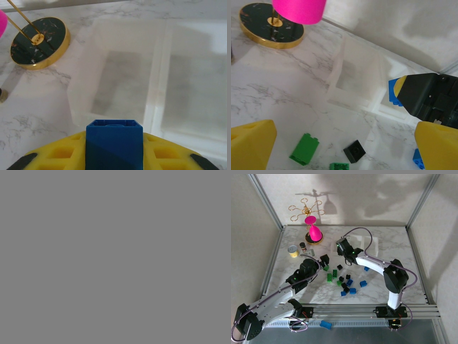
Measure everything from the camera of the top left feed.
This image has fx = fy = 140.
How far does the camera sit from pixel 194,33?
Somewhere near 19.8 centimeters.
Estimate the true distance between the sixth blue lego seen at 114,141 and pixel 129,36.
It's about 20.8 centimeters.
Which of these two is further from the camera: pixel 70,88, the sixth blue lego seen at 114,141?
Pixel 70,88 is further away.
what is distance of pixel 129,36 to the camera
Estimated at 24.3 centimeters.
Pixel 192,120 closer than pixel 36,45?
Yes
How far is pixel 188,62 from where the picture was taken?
I'd estimate 26.0 centimeters.
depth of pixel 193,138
Close to 20.9 centimeters.
